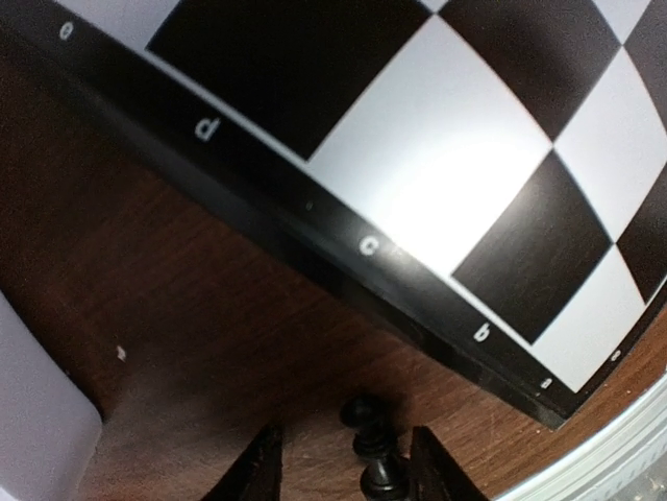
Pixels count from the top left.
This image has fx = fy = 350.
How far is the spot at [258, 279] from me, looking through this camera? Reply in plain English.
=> 2.9 inches or so.
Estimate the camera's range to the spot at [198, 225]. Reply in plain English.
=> The depth is 2.7 inches.
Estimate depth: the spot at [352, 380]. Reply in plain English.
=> 3.5 inches, roughly.
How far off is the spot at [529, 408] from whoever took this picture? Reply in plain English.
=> It's roughly 3.2 inches from the lens.
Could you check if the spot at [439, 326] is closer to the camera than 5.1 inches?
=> yes
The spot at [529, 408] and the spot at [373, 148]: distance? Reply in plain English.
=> About 3.1 inches apart.
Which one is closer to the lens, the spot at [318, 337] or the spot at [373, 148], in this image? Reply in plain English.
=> Pretty sure it's the spot at [373, 148].
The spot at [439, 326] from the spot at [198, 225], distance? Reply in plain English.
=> 2.1 inches
